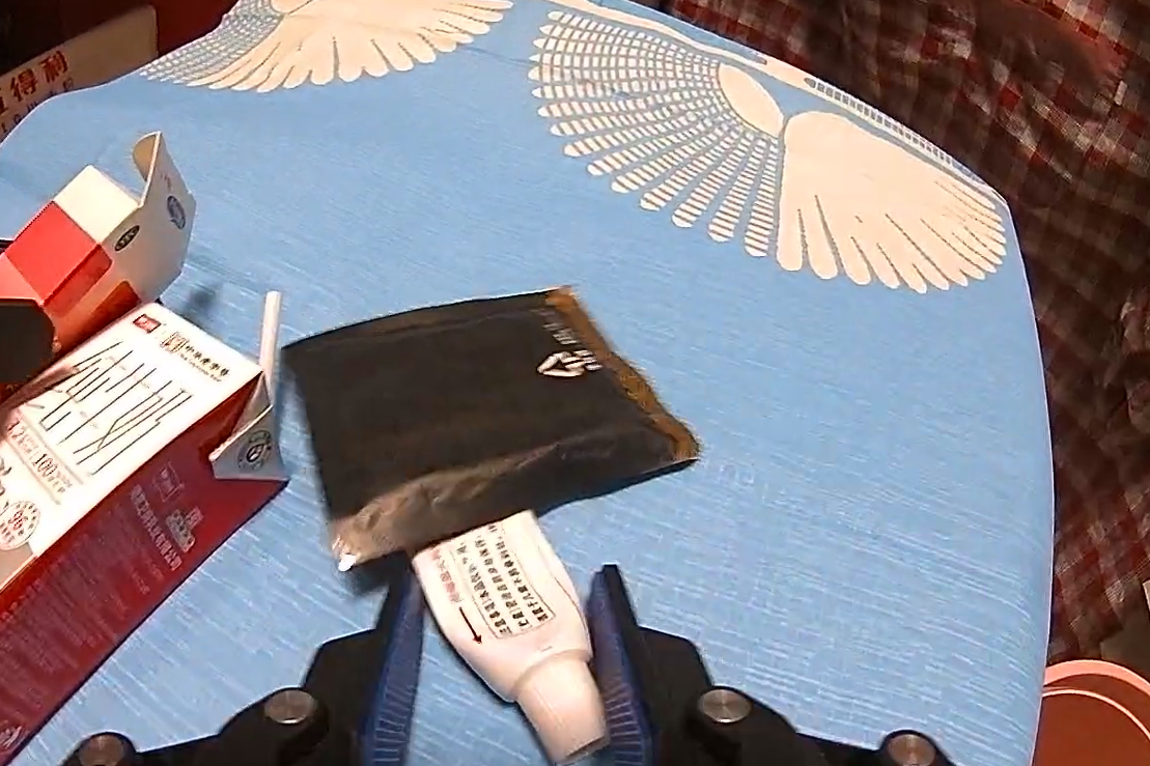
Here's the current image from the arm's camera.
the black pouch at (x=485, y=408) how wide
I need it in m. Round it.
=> The black pouch at (x=485, y=408) is roughly 0.08 meters across.
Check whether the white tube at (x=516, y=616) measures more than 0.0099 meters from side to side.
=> Yes
